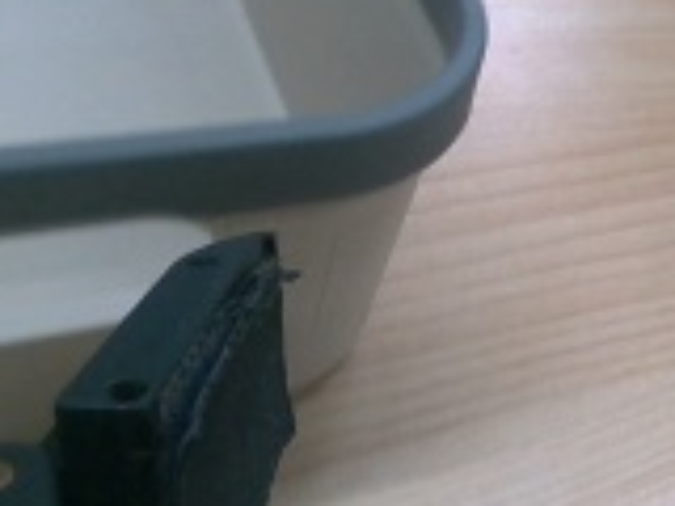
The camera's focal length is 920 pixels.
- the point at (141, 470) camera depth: 2.8 in
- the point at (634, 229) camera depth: 10.2 in
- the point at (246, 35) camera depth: 11.5 in
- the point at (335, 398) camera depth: 8.4 in
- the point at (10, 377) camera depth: 6.5 in
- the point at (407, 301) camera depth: 9.2 in
